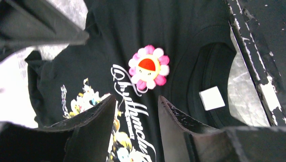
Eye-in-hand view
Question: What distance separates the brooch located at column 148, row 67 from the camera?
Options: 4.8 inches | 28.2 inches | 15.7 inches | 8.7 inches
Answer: 8.7 inches

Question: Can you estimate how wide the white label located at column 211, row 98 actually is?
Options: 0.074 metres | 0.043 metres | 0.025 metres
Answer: 0.025 metres

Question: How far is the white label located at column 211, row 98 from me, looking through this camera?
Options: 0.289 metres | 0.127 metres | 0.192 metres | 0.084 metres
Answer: 0.192 metres

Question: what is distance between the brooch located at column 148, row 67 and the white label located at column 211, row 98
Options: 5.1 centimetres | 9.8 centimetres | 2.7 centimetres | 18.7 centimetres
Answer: 9.8 centimetres

